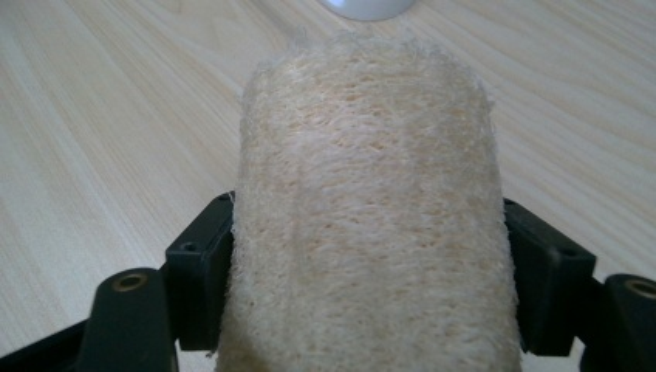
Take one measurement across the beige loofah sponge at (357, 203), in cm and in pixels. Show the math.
Physical size ≈ 5.9 cm
Edges: (235, 203), (502, 203)
Size in the image = 502 − 235 = 267 px
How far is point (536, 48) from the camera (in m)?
0.20
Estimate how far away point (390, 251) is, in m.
0.06
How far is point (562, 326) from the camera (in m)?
0.07
